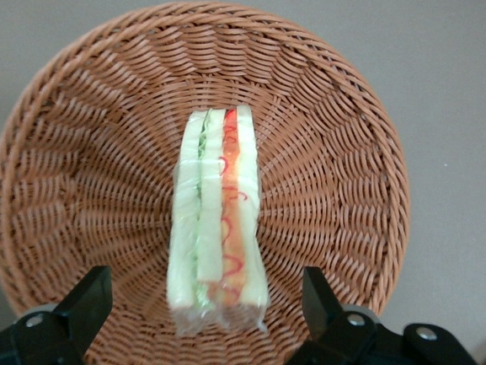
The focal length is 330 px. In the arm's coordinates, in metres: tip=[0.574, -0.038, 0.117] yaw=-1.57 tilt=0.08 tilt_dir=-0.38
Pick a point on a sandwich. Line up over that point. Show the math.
Sandwich: pixel (217, 222)
Where the gripper would land: (209, 271)
Error right in the image ≈ 0.005 m
Error up in the image ≈ 0.023 m
Image right, in the arm's axes = (cos(yaw), sin(yaw)) = (cos(-1.57), sin(-1.57)) = (0.001, -1.000)
Image up, in the arm's axes = (-sin(yaw), cos(yaw)) = (1.000, 0.001)
Move = error right * image right + error up * image up = 0.005 * (0.001, -1.000) + 0.023 * (1.000, 0.001) = (0.023, -0.005) m
Goal = tip + move = (0.574, -0.038) + (0.023, -0.005) = (0.597, -0.043) m
Length of the move = sqrt(0.023^2 + (-0.005)^2) = 0.024 m
Already lined up (within 0.02 m)? 0.024 >= 0.02, so no
